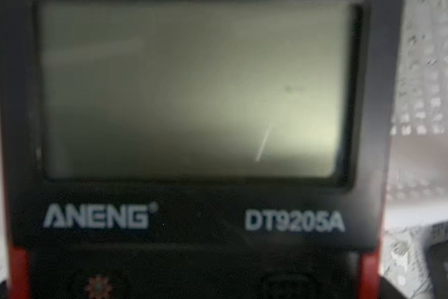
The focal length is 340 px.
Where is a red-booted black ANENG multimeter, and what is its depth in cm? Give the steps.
Location: (195, 29)
Endpoints: (0, 154), (387, 154)
Size in pixels = 387 - 0 = 387 px
Real size ≈ 6.9 cm
Depth = focal length * real size / size in pixels = 340 * 6.9 / 387 = 6.1 cm
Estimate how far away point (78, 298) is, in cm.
6.5
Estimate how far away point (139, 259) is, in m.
0.064
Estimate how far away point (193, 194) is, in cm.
6.3
